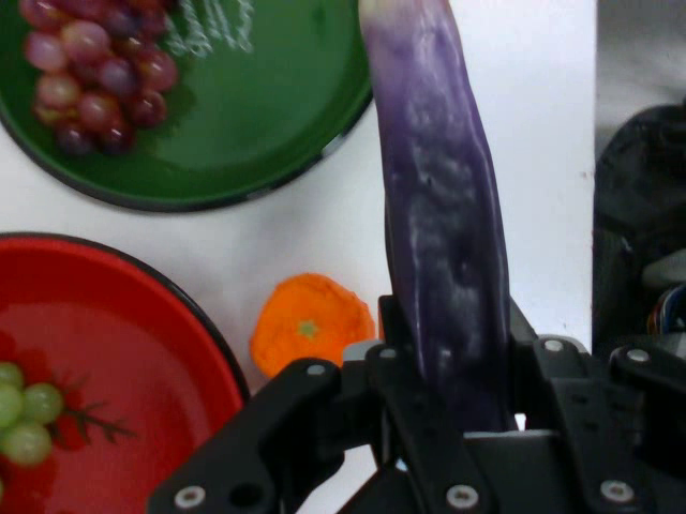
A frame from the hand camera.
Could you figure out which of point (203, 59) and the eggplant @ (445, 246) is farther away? point (203, 59)
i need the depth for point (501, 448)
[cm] 11.5
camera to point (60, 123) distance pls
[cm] 33.3
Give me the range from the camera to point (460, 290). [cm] 16.1
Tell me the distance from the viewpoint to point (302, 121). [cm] 34.6
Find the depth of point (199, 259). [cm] 34.5
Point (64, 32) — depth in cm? 30.8
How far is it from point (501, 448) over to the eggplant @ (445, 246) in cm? 5.9
